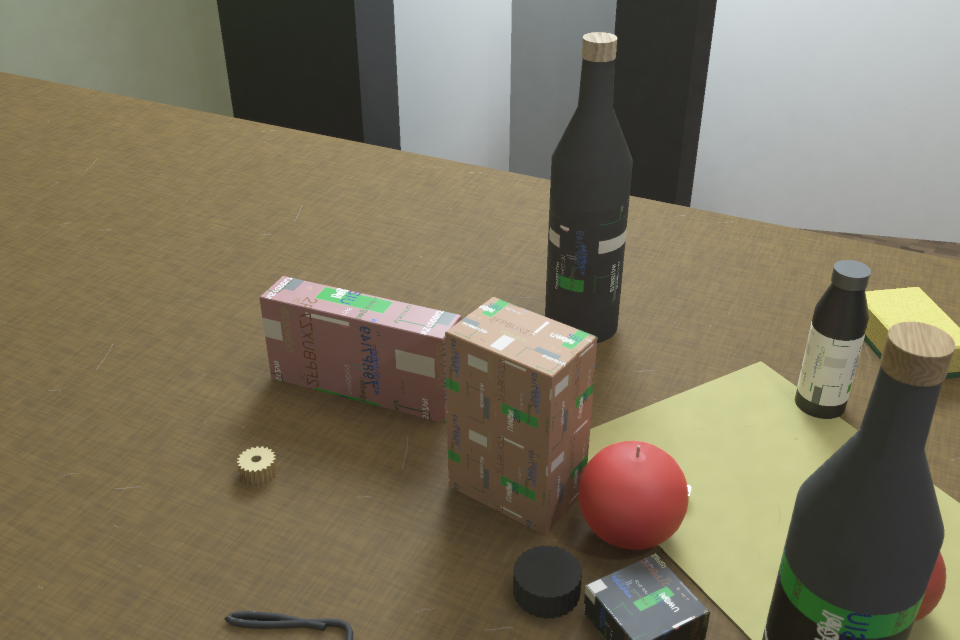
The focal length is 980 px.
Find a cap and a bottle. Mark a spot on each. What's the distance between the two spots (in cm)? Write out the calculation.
Cap: pixel (547, 581), depth ~ 70.7 cm
Bottle: pixel (589, 202), depth ~ 90.6 cm
Difference in the image plane ~ 30.1 cm
Depth difference = 90.6 - 70.7 = 19.9 cm
Distance = sqrt(difference in the image plane**2 + depth difference**2) = sqrt(30.1**2 + 19.9**2) = 36.1 cm
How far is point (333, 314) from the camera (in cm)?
87.2
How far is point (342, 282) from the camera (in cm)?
109.5
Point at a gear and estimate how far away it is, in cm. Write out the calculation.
Position in the image: (257, 466)
Edges: (238, 469), (276, 462)
Apparent span = sqrt((276 - 238)**2 + (469 - 462)**2) = 39 px
Actual span ~ 3.2 cm
Distance = focal length * actual span / apparent span = 980 * 3.2 / 39 = 80.4 cm
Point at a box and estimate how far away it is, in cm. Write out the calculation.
Position in the image: (518, 411)
Edges: (507, 515), (523, 308)
Apparent span = sqrt((523 - 507)**2 + (515 - 308)**2) = 208 px
Actual span ~ 16.9 cm
Distance = focal length * actual span / apparent span = 980 * 16.9 / 208 = 79.6 cm
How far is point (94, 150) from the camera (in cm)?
139.7
